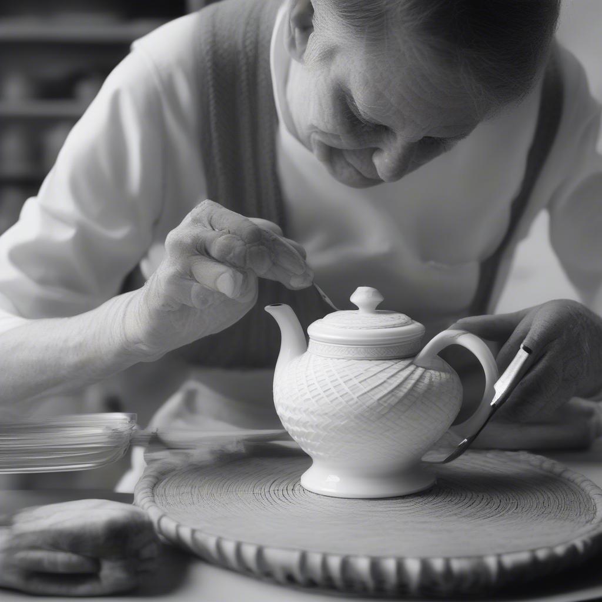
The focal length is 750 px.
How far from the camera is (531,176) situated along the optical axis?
128 centimetres

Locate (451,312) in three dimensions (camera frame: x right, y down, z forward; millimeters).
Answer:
(258, 20, 1286)

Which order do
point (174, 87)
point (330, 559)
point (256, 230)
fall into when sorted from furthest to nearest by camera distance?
1. point (174, 87)
2. point (256, 230)
3. point (330, 559)

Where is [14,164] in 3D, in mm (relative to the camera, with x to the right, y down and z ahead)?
(-856, -406, 2232)

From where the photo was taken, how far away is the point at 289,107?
3.50ft

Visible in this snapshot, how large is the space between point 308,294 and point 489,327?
11.2 inches

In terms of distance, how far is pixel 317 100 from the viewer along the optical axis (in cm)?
87

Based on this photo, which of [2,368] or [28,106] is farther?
[28,106]

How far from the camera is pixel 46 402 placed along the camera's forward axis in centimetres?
115

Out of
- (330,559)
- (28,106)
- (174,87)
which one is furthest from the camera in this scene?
(28,106)

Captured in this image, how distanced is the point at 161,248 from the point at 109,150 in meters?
0.18

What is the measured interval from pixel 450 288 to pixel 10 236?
2.29ft

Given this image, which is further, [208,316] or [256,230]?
[208,316]

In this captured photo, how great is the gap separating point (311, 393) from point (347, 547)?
18cm

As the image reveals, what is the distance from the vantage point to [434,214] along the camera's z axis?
1219mm

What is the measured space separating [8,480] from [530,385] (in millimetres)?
668

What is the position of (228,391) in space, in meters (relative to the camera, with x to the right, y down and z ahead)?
(-0.12, 0.15, 1.28)

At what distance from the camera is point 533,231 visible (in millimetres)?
1333

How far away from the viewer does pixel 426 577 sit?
0.59 meters

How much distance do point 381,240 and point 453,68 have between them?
0.48m

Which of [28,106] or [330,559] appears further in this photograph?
[28,106]

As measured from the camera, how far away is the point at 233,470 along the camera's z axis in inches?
34.2

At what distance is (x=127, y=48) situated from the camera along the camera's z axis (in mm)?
2115
